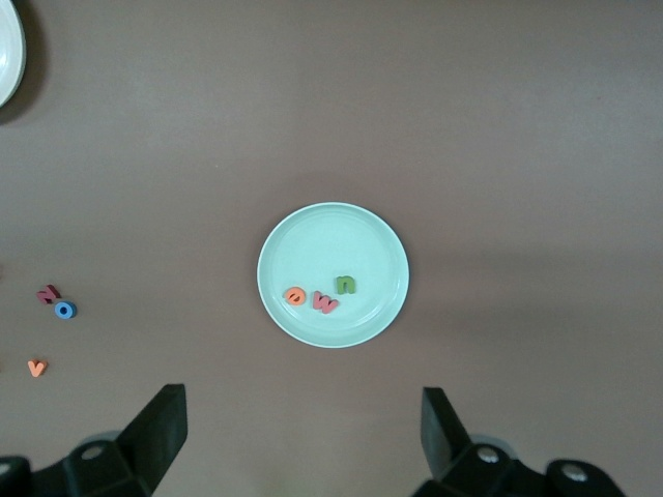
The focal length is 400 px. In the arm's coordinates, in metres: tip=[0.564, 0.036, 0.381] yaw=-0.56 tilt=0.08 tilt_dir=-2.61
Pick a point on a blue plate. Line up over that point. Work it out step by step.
Blue plate: pixel (325, 242)
Going straight down, the gripper lands at: (333, 242)
Offset right in the picture ≈ -0.009 m
Offset up in the picture ≈ 0.000 m
Picture right, in the arm's axes = (cos(yaw), sin(yaw)) = (cos(-0.56), sin(-0.56)) = (0.847, -0.531)
Picture up, in the arm's axes = (-sin(yaw), cos(yaw)) = (0.531, 0.847)
Move = offset right × picture right + offset up × picture up = -0.009 × (0.847, -0.531) + 0.000 × (0.531, 0.847) = (-0.008, 0.005) m
Goal = tip + move = (0.564, 0.036) + (-0.008, 0.005) = (0.556, 0.041) m
Distance to move = √((-0.008)² + 0.005²) = 0.009 m
Lined up already (within 0.02 m)? 0.009 < 0.02, so yes
